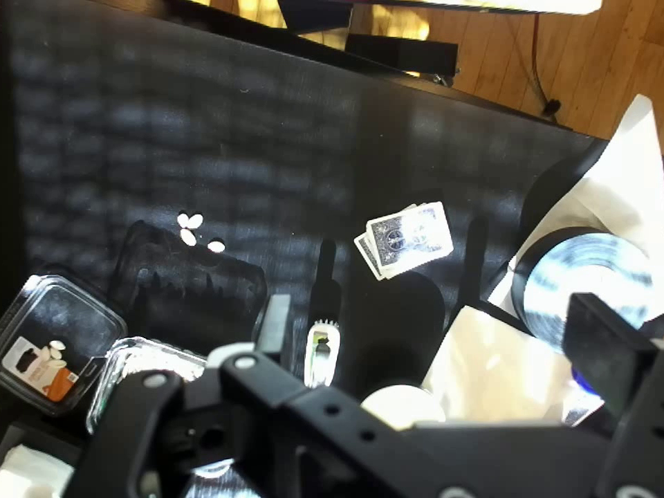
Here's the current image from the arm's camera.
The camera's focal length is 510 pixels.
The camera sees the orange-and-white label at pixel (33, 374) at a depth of 0.67 m.
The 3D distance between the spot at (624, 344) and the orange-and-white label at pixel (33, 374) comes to 0.73 m.
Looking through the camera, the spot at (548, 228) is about 0.61 m away.
